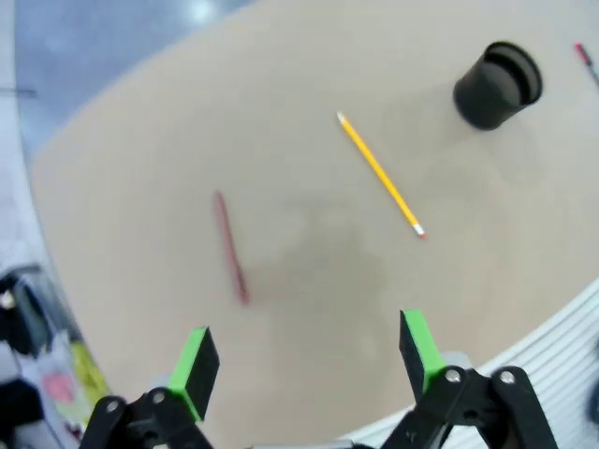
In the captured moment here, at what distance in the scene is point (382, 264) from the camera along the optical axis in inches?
15.74

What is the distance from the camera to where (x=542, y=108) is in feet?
1.265

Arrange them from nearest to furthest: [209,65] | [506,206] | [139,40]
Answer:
[506,206]
[209,65]
[139,40]

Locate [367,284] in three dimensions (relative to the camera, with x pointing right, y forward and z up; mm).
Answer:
(78, 401, -62)

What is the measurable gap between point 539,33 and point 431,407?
0.594 metres

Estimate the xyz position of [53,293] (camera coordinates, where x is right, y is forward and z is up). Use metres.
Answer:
(-1.311, 1.436, -0.318)

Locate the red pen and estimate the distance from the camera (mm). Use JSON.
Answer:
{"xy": [229, 245], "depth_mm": 407}

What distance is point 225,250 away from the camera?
41.1 cm

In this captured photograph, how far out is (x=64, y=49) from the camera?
1.461 meters

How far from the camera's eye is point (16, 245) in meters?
1.456

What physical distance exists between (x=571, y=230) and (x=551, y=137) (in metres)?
0.138

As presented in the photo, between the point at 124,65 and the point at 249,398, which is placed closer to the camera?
the point at 249,398

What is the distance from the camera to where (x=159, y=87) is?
1.386 ft

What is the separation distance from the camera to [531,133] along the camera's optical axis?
1.270 ft

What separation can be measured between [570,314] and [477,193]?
385 millimetres

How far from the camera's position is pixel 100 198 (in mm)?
425

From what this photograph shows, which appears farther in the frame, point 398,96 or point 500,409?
point 398,96

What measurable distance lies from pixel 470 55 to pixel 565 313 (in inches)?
19.86
